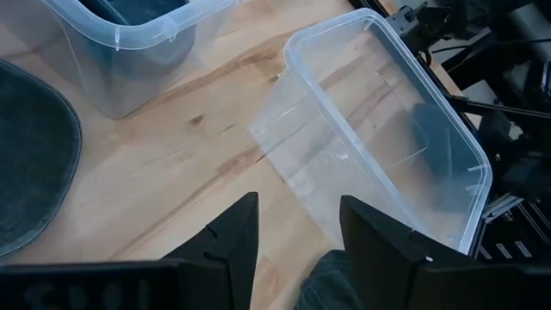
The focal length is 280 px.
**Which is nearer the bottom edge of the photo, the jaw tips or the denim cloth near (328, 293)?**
The denim cloth near (328, 293) is nearer the bottom of the photo than the jaw tips.

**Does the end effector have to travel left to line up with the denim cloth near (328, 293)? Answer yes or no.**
No

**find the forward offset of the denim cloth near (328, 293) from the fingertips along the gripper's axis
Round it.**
15 cm ahead.

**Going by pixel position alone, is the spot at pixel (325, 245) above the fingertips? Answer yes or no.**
No.

